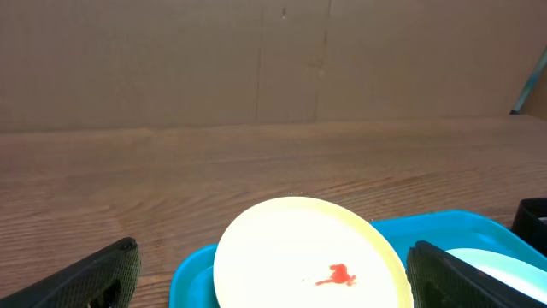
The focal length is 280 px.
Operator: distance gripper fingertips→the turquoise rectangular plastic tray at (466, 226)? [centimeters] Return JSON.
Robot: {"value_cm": 39}
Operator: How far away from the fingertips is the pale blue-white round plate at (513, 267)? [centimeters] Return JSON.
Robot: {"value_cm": 34}
